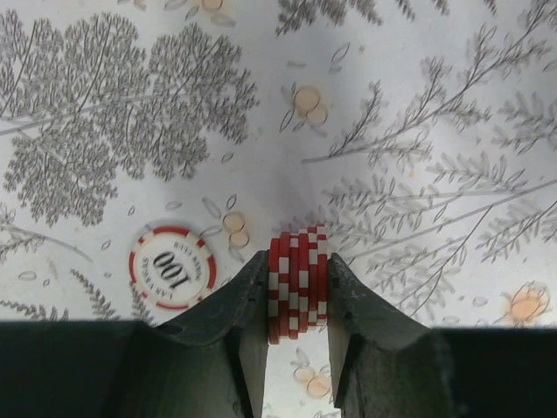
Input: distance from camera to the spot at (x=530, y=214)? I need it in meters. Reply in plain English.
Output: The spot at (x=530, y=214) sits 0.153 meters from the camera.
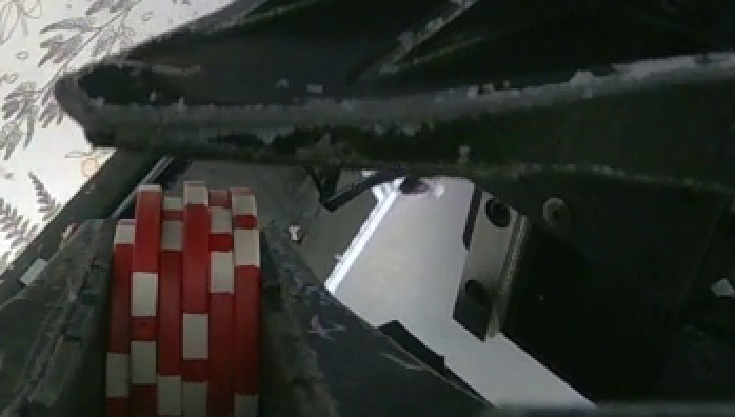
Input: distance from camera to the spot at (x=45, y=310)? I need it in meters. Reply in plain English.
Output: The spot at (x=45, y=310) sits 0.098 meters from the camera.
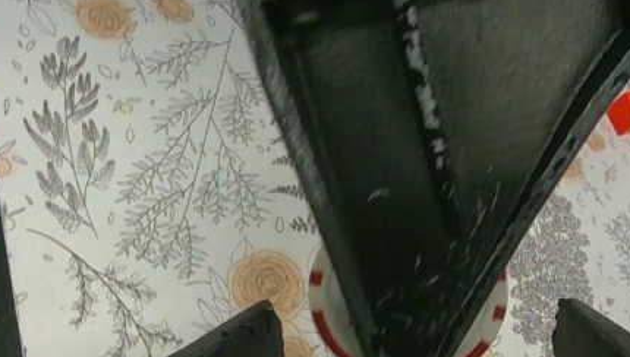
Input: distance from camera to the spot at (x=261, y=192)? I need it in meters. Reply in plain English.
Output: The spot at (x=261, y=192) sits 0.362 meters from the camera.
